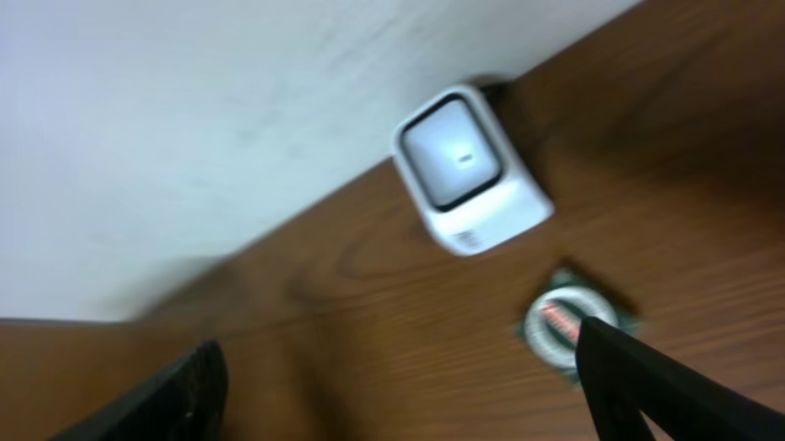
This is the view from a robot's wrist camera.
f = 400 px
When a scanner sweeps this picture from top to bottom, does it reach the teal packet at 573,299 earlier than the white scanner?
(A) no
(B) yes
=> (A) no
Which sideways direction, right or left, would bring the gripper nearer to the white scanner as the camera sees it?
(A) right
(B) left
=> (A) right
